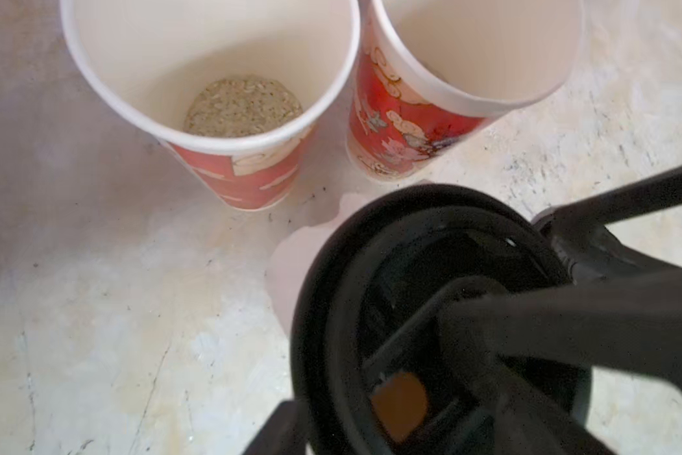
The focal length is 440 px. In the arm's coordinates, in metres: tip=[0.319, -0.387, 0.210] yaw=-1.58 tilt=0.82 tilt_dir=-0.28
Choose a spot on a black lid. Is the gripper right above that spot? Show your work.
Black lid: pixel (347, 329)
Where the gripper would land: (390, 416)
Offset right in the picture ~ -0.010 m
Offset up in the picture ~ 0.018 m
Picture right, in the arm's axes = (cos(yaw), sin(yaw)) = (cos(-1.58), sin(-1.58)) = (-0.009, -1.000)
Picture up, in the arm's axes = (-sin(yaw), cos(yaw)) = (1.000, -0.009)
Move = offset right * picture right + offset up * picture up = -0.010 * (-0.009, -1.000) + 0.018 * (1.000, -0.009) = (0.018, 0.010) m
Goal = tip + move = (0.319, -0.387) + (0.018, 0.010) = (0.337, -0.377) m
Length of the move = sqrt(0.018**2 + 0.010**2) = 0.021 m
Lined up (within 0.02 m)? 0.021 >= 0.02, so no
